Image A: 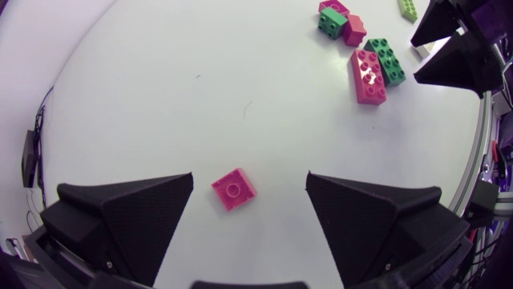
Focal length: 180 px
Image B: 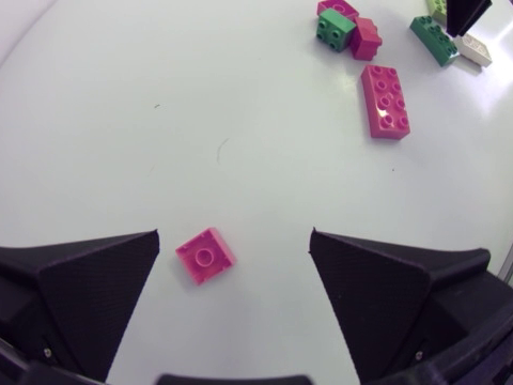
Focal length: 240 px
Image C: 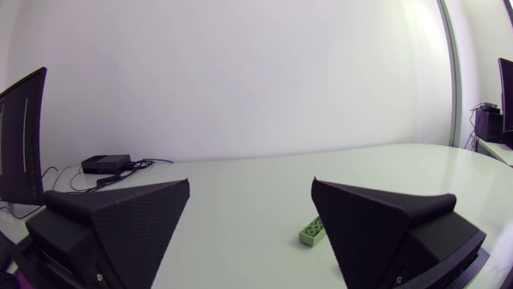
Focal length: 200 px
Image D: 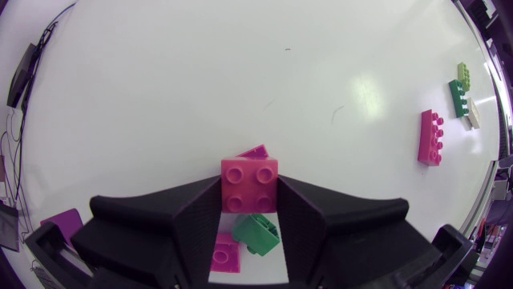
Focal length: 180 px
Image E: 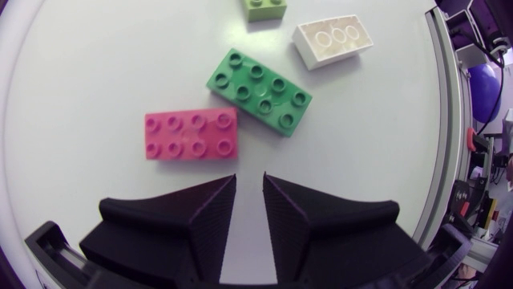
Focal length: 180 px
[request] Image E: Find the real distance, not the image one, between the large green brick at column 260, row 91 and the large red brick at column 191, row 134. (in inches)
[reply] Roughly 2.0 inches.
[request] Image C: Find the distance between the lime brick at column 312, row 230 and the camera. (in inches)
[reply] Roughly 12.3 inches.
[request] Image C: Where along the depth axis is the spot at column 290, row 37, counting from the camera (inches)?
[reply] The depth is 27.7 inches.
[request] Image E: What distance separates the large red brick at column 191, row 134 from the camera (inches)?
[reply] Close to 4.3 inches.
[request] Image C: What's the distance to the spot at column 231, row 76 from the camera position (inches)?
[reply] 28.7 inches from the camera.
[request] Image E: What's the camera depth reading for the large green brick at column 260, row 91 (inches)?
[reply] Looks like 4.4 inches.
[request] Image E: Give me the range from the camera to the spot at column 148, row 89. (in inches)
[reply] Estimated at 5.1 inches.
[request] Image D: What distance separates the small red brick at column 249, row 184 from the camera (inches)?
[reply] It's 4.1 inches away.
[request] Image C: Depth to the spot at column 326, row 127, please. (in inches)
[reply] Somewhere near 31.7 inches.
